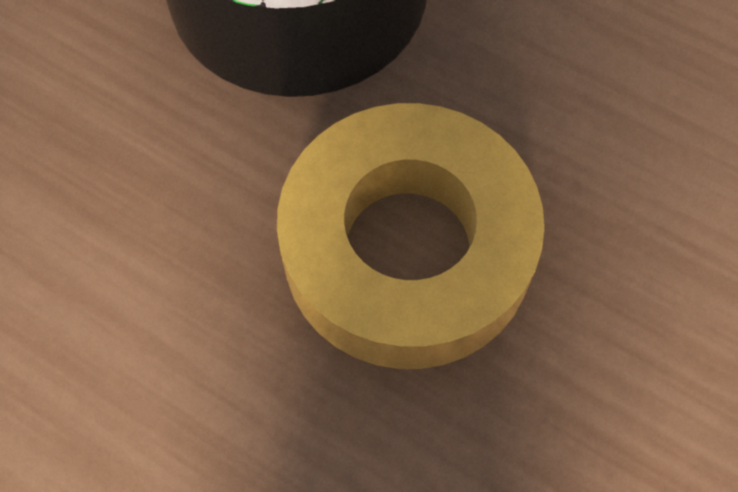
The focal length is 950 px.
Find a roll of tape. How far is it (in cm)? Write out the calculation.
Location: (435, 171)
Edges: (281, 257), (543, 213)
Span in pixels = √((543 - 281)² + (257 - 213)²) = 266 px
Physical span ≈ 6.4 cm
Depth = focal length × physical span / span in pixels = 950 × 6.4 / 266 = 22.9 cm
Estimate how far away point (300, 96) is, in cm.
26.5
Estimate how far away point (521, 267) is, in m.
0.22
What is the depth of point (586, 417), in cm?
22.9
